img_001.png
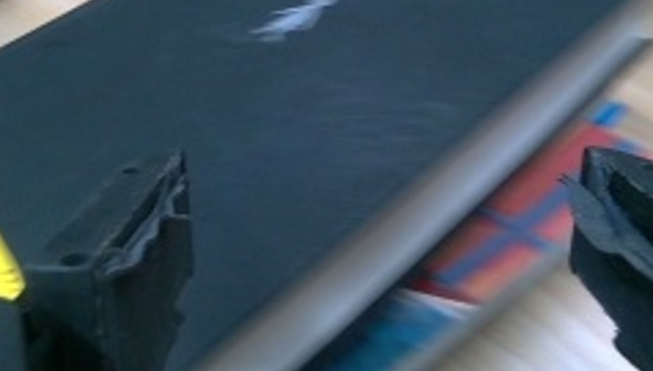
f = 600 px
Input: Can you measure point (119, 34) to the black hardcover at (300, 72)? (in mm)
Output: 69 mm
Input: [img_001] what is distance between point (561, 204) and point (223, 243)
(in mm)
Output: 114 mm
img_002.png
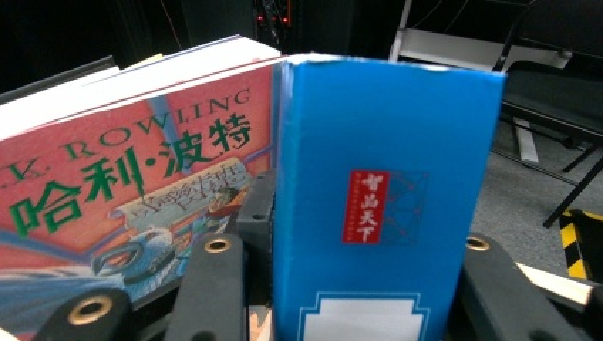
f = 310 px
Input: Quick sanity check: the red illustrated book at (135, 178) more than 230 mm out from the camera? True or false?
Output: false
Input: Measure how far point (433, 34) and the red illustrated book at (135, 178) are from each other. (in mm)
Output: 1798 mm
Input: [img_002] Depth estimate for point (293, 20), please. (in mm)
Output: 1867 mm
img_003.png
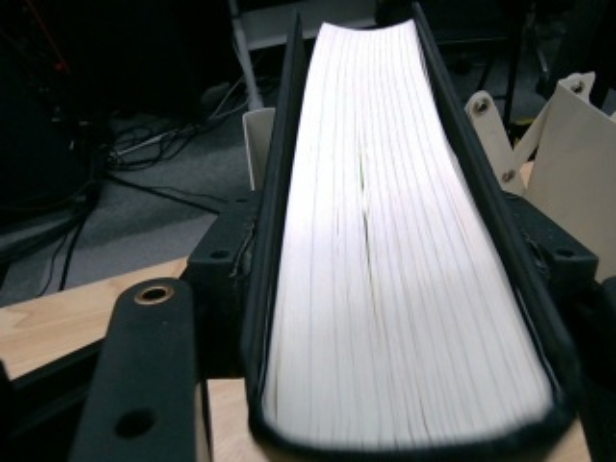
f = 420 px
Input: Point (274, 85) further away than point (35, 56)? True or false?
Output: true
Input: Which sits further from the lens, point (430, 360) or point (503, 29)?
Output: point (503, 29)
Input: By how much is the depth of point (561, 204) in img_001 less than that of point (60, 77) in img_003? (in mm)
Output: 1439 mm
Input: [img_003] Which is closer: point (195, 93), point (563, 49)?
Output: point (563, 49)
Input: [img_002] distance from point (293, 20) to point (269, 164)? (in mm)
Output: 1888 mm
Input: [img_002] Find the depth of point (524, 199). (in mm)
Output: 1298 mm
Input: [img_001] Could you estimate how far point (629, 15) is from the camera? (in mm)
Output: 196 mm
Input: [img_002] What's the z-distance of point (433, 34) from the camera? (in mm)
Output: 1608 mm
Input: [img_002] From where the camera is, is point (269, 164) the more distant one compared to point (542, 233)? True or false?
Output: false
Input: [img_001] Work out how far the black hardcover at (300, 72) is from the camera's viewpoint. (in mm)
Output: 186 mm
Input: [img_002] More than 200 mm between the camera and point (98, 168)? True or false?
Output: false
